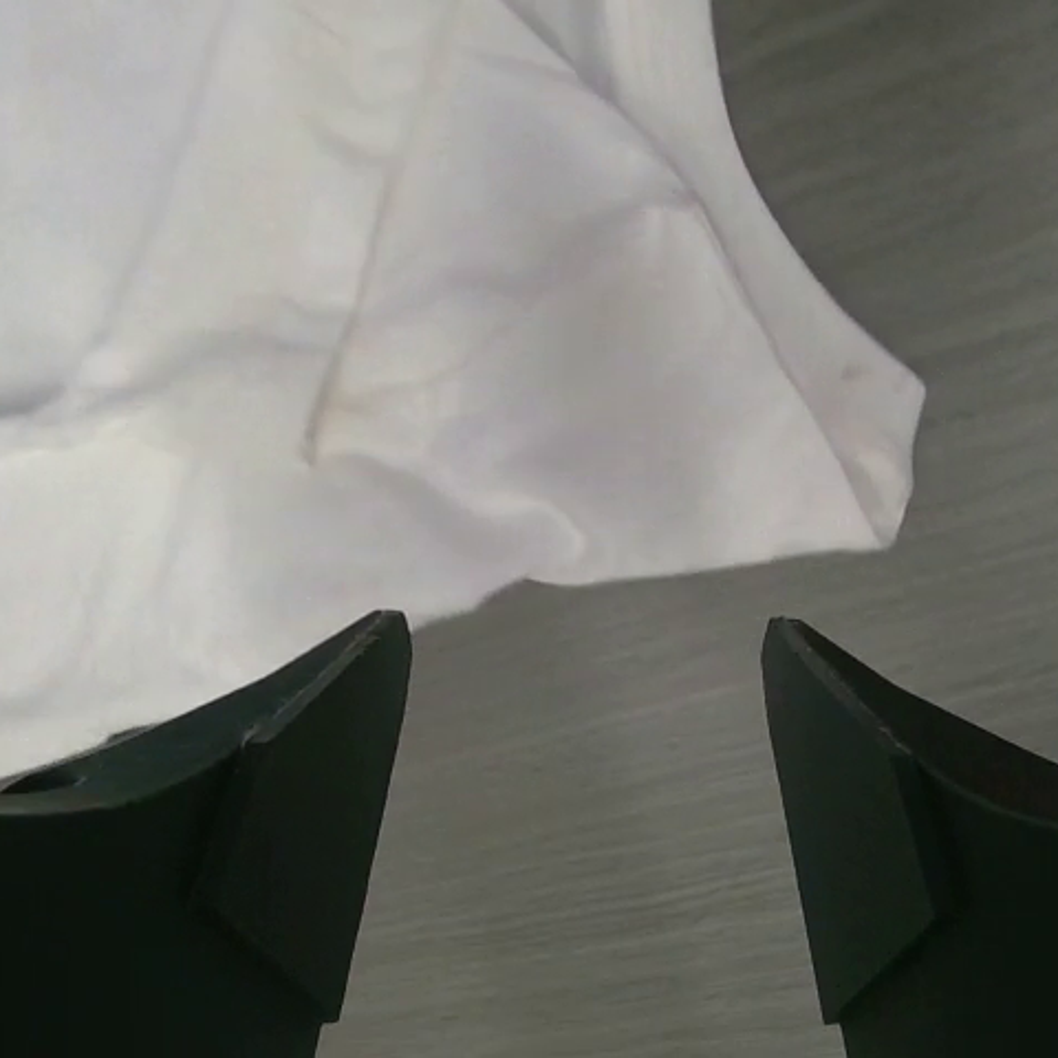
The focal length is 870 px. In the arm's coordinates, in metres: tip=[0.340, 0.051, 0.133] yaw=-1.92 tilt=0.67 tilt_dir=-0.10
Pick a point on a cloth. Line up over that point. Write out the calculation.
Cloth: at (311, 314)
Where the gripper would land: (659, 503)
Offset right in the picture ≈ -0.107 m
Offset up in the picture ≈ 0.055 m
Picture right, in the arm's axes = (cos(yaw), sin(yaw)) = (cos(-1.92), sin(-1.92)) = (-0.342, -0.940)
Picture up, in the arm's axes = (-sin(yaw), cos(yaw)) = (0.940, -0.342)
Move = offset right * picture right + offset up * picture up = -0.107 * (-0.342, -0.940) + 0.055 * (0.940, -0.342) = (0.088, 0.082) m
Target = tip + move = (0.340, 0.051) + (0.088, 0.082) = (0.428, 0.133) m
Distance to move = sqrt(0.088^2 + 0.082^2) = 0.120 m
Already lined up (within 0.02 m)? 0.120 >= 0.02, so no
